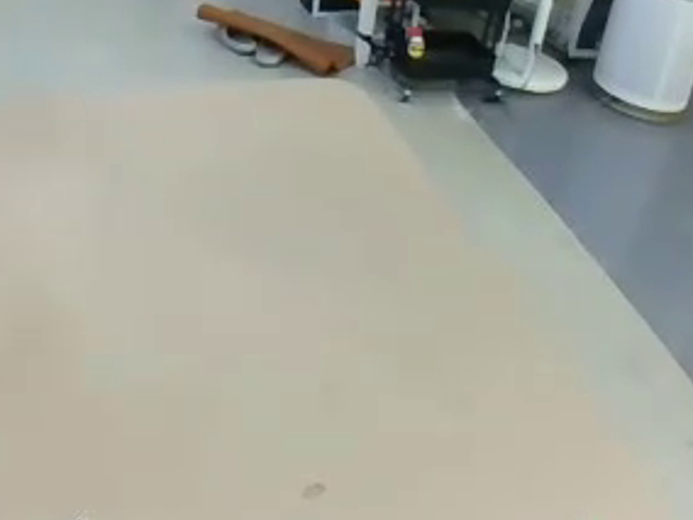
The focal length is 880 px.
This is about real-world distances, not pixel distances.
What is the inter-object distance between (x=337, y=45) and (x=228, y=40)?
1.385 ft

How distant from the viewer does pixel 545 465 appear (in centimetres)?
60.9

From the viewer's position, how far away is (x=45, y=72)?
2.90 m

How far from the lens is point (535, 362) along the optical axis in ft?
2.28

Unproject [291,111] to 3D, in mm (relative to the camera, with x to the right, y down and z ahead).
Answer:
(-61, -168, 986)

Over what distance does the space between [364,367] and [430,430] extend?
7.5cm

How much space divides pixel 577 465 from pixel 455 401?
102 mm

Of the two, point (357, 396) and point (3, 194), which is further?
point (3, 194)

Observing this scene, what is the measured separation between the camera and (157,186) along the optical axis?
82.8 centimetres

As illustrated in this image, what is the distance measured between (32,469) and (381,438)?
23.9 cm

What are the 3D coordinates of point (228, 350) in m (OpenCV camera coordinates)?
(-0.089, 0.068, 0.658)

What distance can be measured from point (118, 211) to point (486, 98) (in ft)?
8.39

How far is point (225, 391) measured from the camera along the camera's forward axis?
62.3 cm

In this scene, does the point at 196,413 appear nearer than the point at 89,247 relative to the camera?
Yes

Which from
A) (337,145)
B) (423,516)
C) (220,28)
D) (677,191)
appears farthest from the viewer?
(220,28)

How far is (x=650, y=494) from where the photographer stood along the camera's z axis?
0.60m

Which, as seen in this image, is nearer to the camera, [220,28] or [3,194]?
[3,194]

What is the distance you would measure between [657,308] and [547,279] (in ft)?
1.04

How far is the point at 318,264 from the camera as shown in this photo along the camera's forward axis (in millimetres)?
763

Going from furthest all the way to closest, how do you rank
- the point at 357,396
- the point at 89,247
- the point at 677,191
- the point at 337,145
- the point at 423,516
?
the point at 677,191 > the point at 337,145 > the point at 89,247 > the point at 357,396 > the point at 423,516

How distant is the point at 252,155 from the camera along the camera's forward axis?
2.939 feet

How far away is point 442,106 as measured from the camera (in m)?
3.06

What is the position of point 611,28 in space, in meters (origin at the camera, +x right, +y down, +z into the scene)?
(1.028, -0.896, 3.248)
